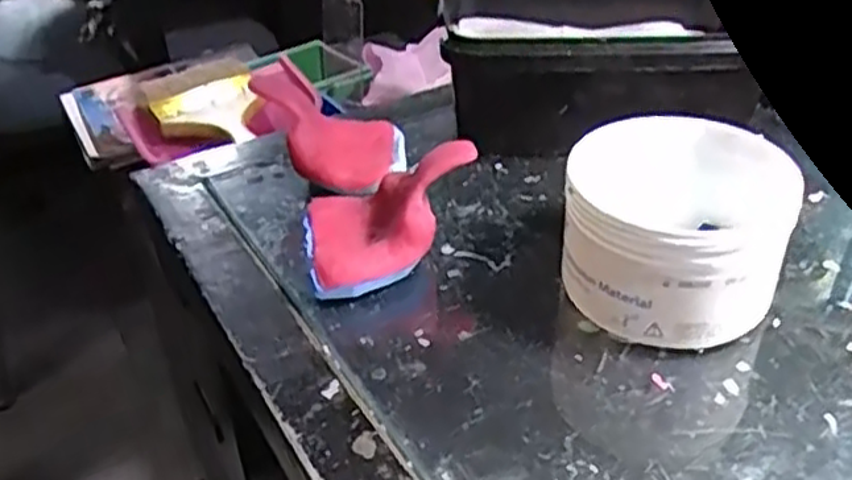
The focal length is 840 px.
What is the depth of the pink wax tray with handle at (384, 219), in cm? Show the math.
Edges: (303, 227), (478, 154)
Actual size ≈ 8.6 cm
Size in pixels = √((478 - 303)² + (227 - 154)²) = 190 px
Distance from the camera = focal length · actual size / size in pixels = 840 · 8.6 / 190 = 38.0 cm
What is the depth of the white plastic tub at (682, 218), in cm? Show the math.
Edges: (563, 224), (797, 224)
Actual size ≈ 9.8 cm
Size in pixels = 797 - 563 = 234 px
Distance from the camera = focal length · actual size / size in pixels = 840 · 9.8 / 234 = 35.2 cm
